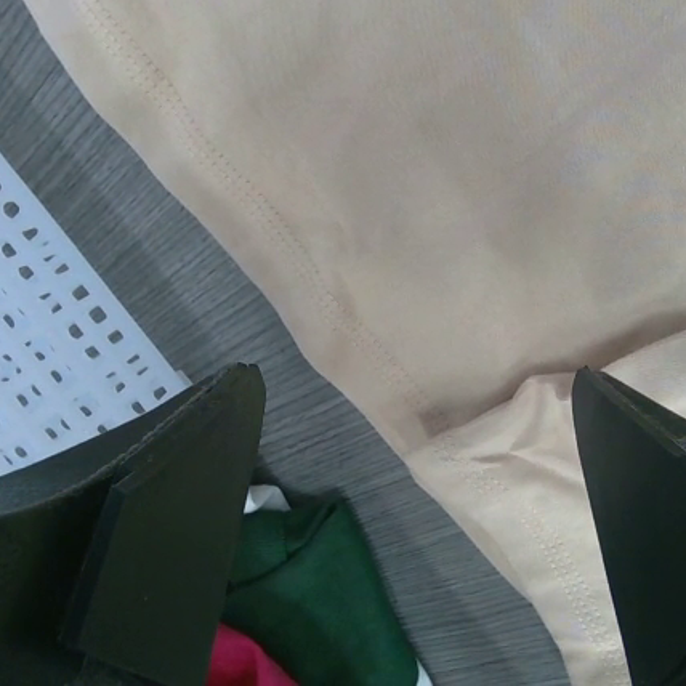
- Is the gripper going to be short of the tan cloth seen at column 502, row 153 even after moving 7 centimetres in the direction it points? Reply YES or NO.
- NO.
- how far to the red cloth seen at column 239, row 662 from the fingertips
Use centimeters. No need to be exact.
- 15 centimetres.
